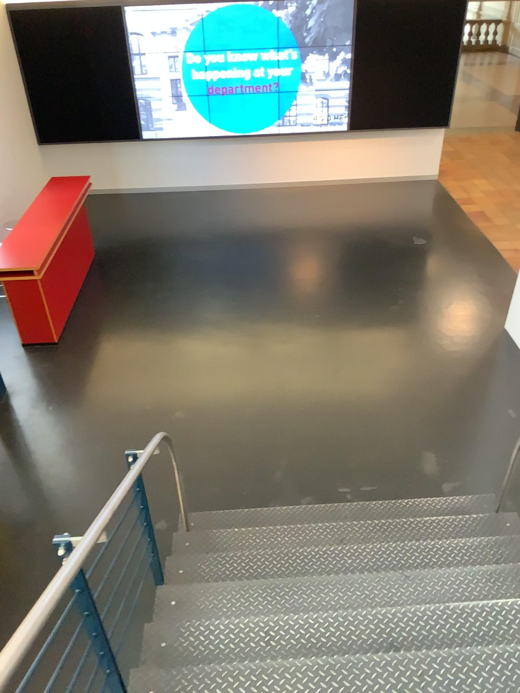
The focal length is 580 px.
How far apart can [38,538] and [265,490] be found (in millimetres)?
1595

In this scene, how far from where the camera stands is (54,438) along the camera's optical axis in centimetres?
474

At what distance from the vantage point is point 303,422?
485cm

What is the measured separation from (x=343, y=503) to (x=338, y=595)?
1.22 meters

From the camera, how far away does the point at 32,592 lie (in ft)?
11.6

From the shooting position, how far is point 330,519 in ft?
12.2

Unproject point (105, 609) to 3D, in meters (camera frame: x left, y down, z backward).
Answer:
(0.64, 1.12, -2.40)

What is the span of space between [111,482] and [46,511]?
485mm

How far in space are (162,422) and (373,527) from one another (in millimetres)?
2074

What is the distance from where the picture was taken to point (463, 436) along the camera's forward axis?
15.2ft

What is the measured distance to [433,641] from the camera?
2.38 m

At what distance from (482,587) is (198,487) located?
2126mm

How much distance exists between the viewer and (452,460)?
442 centimetres

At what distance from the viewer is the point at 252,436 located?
4.72 metres

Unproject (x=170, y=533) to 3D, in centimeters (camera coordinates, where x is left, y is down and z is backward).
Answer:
(55, 122, -363)

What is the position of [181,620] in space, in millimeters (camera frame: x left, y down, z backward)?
(350, 1271, -2617)

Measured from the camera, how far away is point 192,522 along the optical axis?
12.5 feet
